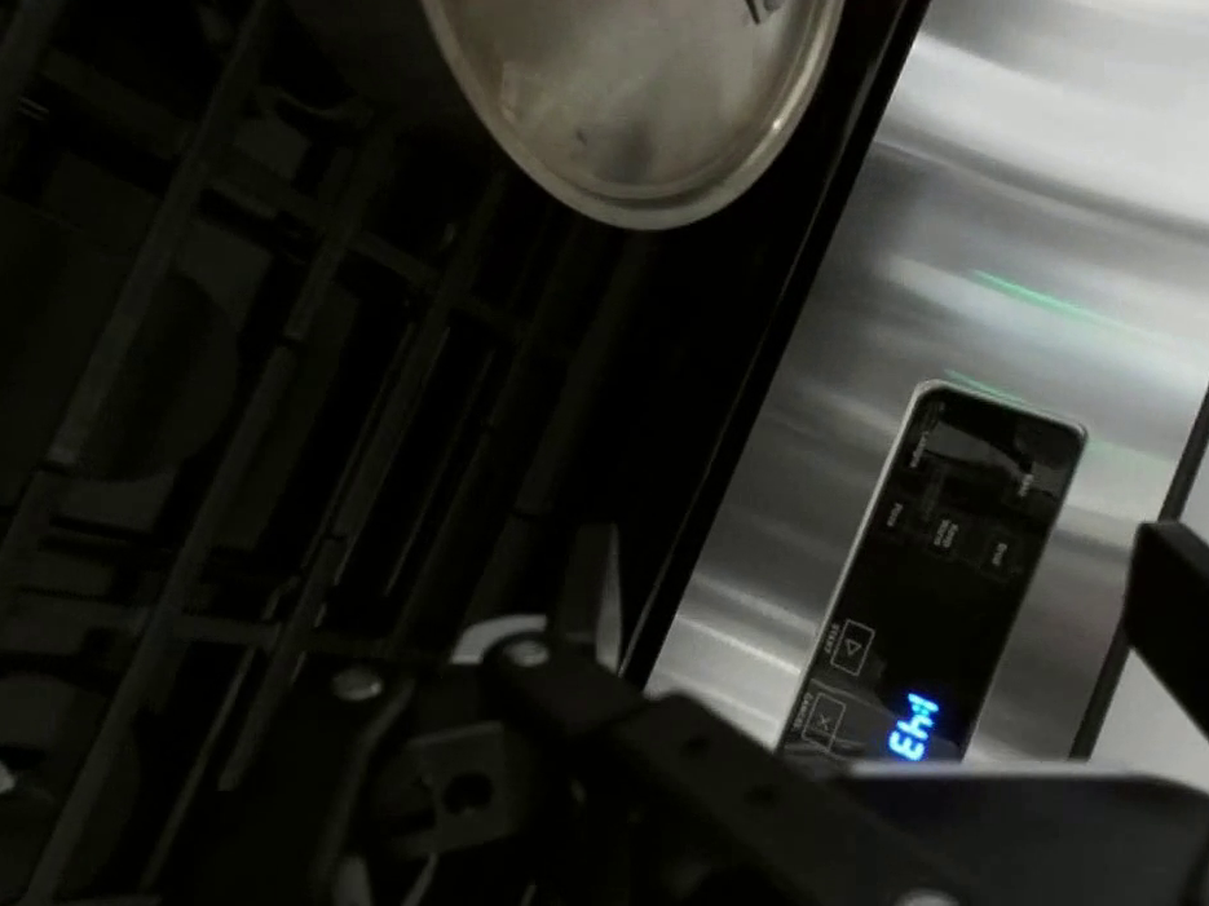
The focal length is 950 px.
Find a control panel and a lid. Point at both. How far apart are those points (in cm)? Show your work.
Control panel: pixel (962, 558), depth ≈ 36.8 cm
Lid: pixel (653, 104), depth ≈ 29.0 cm
Offset in the image plane ≈ 18.8 cm
Depth offset = 36.8 − 29.0 = 7.8 cm
Straight-line distance = √(offset in the image plane² + depth offset²) = √(18.8² + 7.8²) = 20.4 cm
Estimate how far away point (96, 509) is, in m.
0.296
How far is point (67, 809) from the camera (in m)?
0.306
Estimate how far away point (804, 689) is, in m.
0.381
